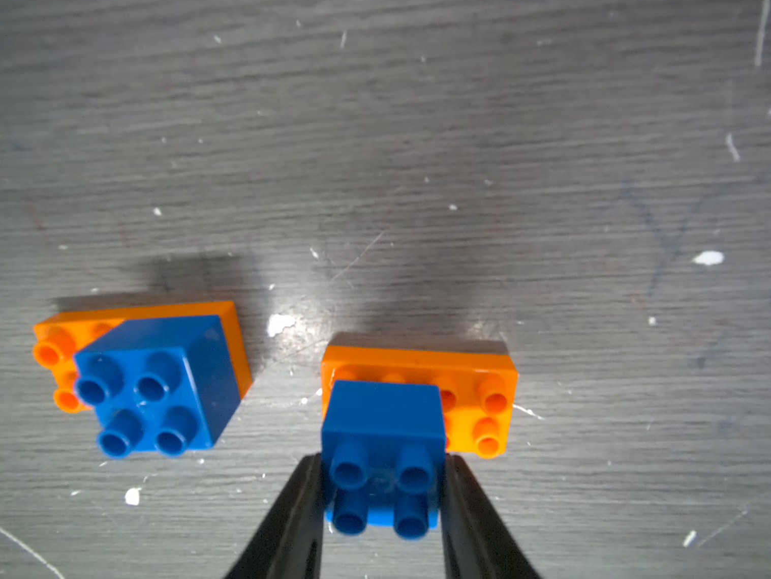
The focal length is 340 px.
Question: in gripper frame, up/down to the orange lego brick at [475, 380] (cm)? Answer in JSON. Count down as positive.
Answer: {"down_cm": -1.3}

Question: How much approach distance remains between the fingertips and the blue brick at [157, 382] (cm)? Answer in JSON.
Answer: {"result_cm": 0.7}

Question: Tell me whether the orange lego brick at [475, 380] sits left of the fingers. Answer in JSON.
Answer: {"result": false}

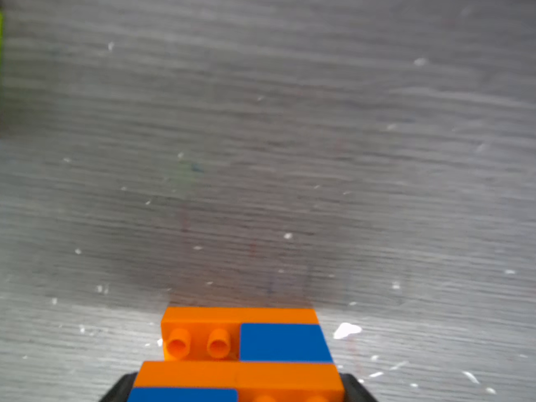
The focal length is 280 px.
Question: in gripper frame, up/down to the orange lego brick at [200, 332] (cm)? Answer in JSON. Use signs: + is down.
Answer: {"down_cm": -0.5}

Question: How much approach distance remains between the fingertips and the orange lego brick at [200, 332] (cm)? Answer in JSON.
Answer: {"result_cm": 1.7}

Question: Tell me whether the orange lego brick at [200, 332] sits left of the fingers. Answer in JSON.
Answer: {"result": true}

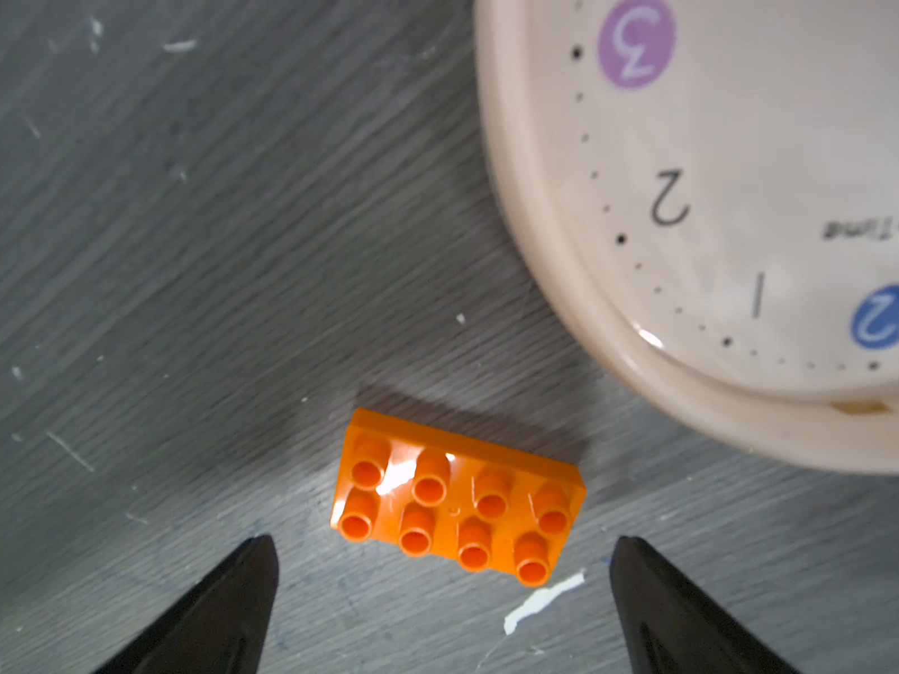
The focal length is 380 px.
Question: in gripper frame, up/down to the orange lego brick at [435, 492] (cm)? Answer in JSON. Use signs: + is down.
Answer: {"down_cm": -1.2}

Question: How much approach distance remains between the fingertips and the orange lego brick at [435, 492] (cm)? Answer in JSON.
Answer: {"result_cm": 0.7}

